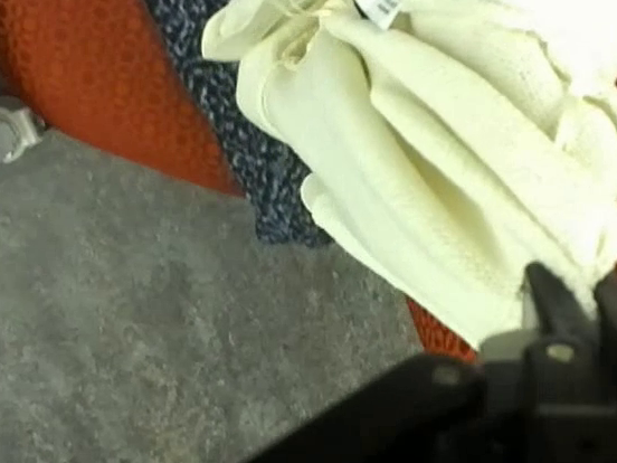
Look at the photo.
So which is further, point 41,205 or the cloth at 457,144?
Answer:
Point 41,205.
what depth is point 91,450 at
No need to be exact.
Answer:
158 cm.
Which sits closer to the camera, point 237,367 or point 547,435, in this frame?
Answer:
Point 547,435.
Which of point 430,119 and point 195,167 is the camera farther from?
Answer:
Point 195,167.
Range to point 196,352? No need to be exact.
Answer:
151 cm.
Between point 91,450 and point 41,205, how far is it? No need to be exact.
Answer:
48 cm.
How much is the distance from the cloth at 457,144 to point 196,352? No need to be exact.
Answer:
138 cm.
